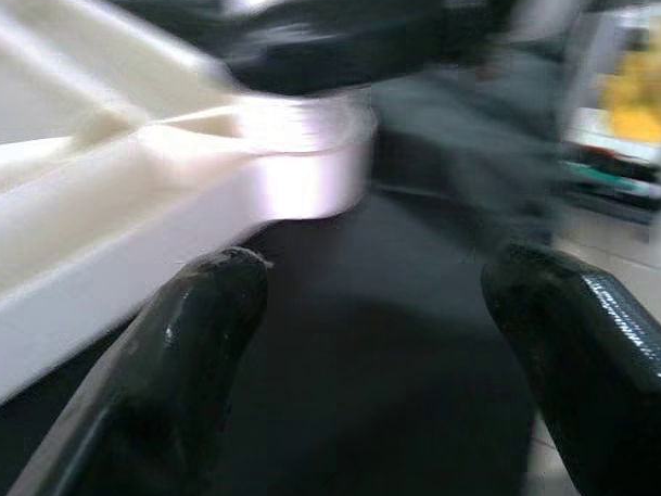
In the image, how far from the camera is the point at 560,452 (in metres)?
0.072

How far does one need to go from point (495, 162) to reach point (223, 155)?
13.2 cm

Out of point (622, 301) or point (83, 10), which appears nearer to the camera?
point (622, 301)

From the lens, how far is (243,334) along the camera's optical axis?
0.085 metres

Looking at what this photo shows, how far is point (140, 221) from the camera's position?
0.145 metres

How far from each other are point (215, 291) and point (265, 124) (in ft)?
0.326

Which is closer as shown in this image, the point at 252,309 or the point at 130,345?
the point at 130,345

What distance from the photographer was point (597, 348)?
0.062 m

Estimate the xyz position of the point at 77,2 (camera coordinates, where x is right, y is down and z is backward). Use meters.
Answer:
(-0.143, -0.139, -0.249)

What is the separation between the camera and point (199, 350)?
0.065 m

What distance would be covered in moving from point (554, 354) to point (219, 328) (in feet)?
0.184

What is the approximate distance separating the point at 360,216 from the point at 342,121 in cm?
4.5

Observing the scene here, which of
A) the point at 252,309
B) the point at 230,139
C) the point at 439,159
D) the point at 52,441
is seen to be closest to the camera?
the point at 52,441

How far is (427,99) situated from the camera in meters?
0.252

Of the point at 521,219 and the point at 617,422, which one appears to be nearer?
the point at 617,422

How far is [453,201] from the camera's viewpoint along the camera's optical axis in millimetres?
198

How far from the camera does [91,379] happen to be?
0.206 ft

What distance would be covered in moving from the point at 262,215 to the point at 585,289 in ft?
0.452

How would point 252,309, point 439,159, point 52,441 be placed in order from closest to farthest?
point 52,441 < point 252,309 < point 439,159

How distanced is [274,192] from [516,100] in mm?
160

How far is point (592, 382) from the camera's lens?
0.064 meters

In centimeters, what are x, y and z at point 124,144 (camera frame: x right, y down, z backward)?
(-7.9, -4.0, -16.9)

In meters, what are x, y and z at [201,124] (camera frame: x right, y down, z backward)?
(-0.053, -0.051, -0.181)
